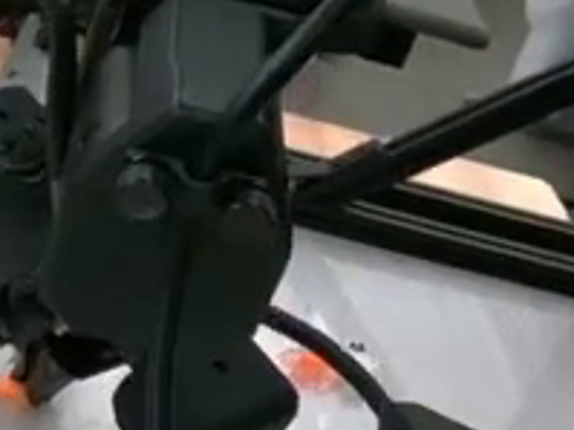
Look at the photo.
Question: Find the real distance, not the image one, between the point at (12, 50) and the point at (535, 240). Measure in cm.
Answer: approx. 38 centimetres

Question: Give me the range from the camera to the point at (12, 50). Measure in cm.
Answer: approx. 64 centimetres

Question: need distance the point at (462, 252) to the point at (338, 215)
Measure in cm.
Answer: approx. 8 centimetres

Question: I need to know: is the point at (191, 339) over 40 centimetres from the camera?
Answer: no

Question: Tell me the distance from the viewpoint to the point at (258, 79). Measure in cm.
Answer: approx. 21 centimetres

